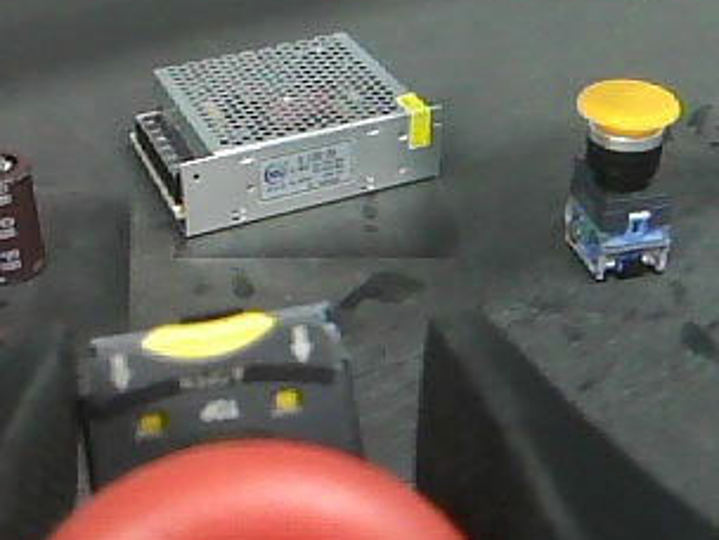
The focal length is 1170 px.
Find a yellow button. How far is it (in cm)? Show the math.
Pixel: (627, 107)
Edge pixels: (578, 107), (682, 107)
Apparent span = 682 − 578 = 104 px
Physical span ≈ 4.0 cm
Depth = focal length × physical span / apparent span = 1170 × 4.0 / 104 = 45.0 cm
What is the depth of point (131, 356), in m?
0.124
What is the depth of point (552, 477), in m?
0.087
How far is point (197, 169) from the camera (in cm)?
51.7
